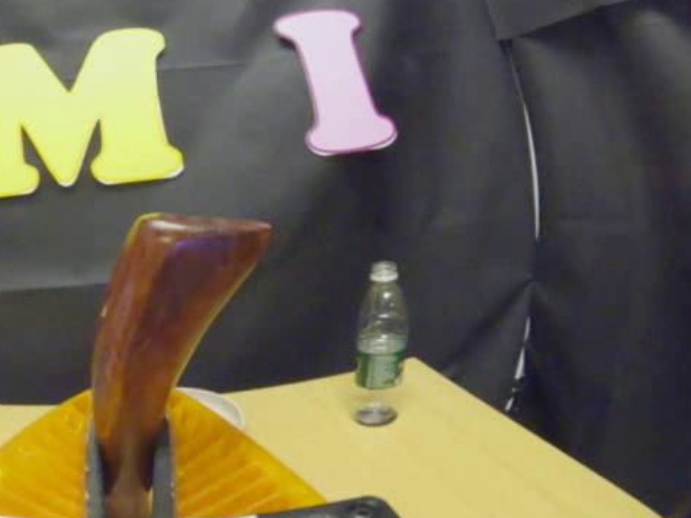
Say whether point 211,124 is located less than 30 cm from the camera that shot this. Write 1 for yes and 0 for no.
0
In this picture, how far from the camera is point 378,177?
83 cm.
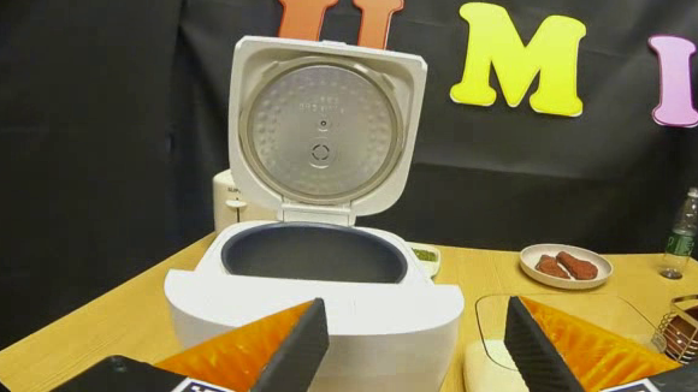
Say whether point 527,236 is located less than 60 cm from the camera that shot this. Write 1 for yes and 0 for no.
0
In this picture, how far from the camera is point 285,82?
41 cm.
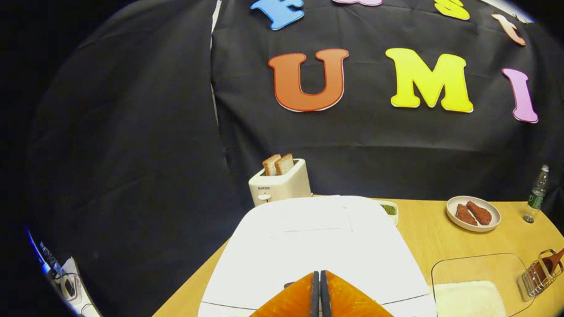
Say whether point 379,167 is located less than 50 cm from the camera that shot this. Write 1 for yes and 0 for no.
0
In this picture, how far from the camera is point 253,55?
75 cm.
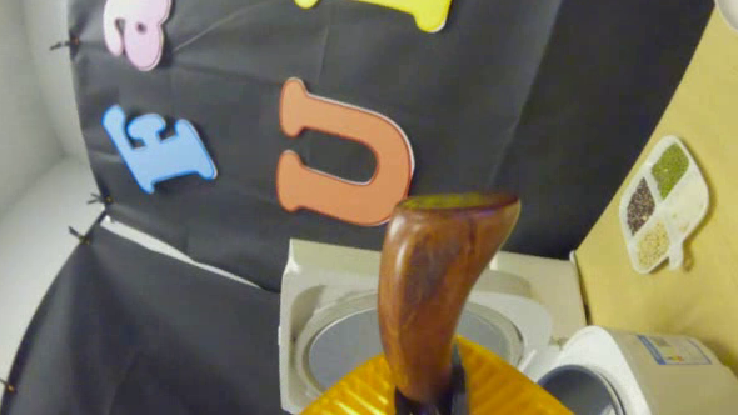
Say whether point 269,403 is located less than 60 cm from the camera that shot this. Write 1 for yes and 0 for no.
0
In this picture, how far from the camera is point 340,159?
74 cm.
